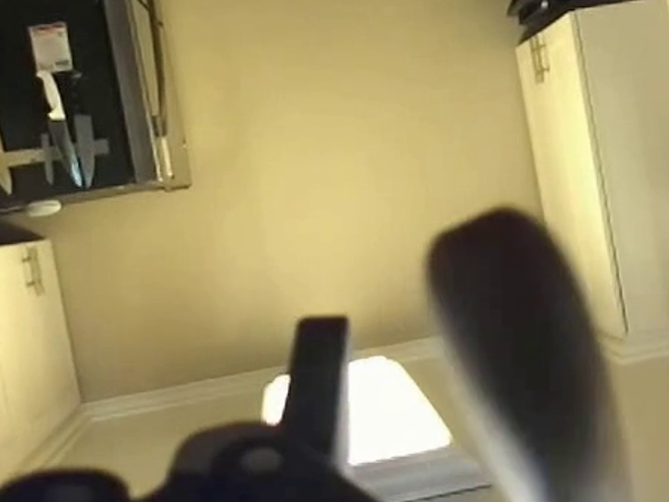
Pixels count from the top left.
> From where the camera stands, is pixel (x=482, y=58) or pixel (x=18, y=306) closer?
pixel (x=18, y=306)
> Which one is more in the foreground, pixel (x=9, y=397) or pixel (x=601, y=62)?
pixel (x=9, y=397)
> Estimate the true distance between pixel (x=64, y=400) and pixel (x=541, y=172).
~1.89 meters
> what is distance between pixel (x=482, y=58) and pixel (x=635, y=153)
~0.76 meters
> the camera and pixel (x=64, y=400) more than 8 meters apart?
no
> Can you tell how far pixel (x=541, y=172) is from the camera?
~4.14 meters
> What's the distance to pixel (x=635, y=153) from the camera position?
~3.65 meters
